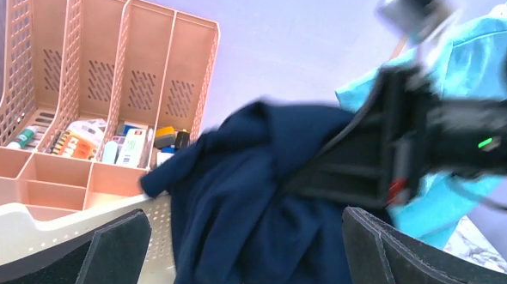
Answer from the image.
### Point to the navy t-shirt, then give the depth in centimetres. (Use "can't see it" if it's out of view.)
<267, 229>, 24.5 centimetres

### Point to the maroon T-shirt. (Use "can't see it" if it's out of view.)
can't see it

